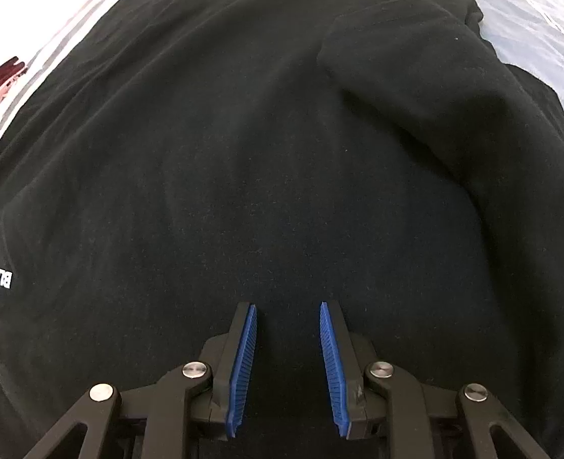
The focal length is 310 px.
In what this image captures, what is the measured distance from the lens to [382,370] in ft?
0.237

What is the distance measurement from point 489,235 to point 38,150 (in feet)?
1.052

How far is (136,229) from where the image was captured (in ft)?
0.496

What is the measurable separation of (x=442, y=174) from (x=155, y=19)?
12.72 inches

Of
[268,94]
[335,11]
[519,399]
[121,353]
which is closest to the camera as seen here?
[519,399]

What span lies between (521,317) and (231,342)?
0.113m

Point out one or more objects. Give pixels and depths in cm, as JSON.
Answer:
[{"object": "black sweatshirt", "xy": [235, 131], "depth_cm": 16.9}]

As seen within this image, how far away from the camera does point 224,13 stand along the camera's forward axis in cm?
23.0

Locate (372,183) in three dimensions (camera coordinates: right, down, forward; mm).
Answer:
(42, -22, 143)

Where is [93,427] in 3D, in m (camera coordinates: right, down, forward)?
(-0.041, 0.043, 0.050)

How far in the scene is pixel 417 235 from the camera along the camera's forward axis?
0.131 meters

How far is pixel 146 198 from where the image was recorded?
0.160 meters

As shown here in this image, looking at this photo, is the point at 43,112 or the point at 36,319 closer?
the point at 36,319

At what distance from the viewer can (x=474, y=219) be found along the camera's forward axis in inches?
5.09

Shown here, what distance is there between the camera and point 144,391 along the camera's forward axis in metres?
0.068

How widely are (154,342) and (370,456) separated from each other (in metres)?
0.101

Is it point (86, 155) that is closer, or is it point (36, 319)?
point (36, 319)

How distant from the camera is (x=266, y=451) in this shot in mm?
101
